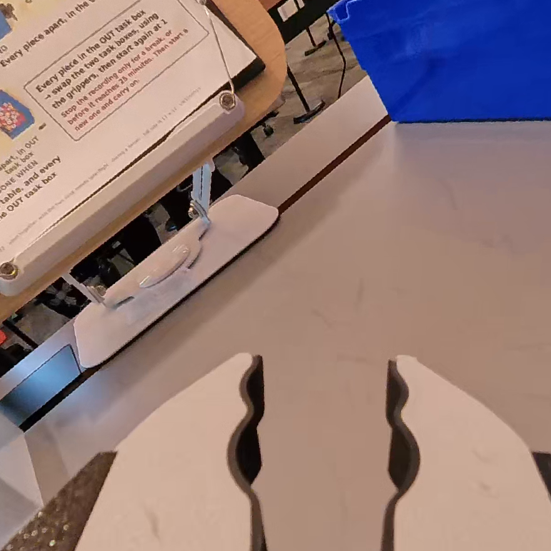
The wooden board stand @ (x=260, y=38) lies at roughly 44.0 cm from the camera.
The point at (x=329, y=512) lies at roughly 18.8 cm from the camera.
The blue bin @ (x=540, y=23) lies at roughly 31.2 cm from the camera.
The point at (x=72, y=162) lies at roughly 38.8 cm from the camera.
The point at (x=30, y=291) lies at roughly 37.9 cm from the camera.
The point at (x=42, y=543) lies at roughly 7.1 cm from the camera.
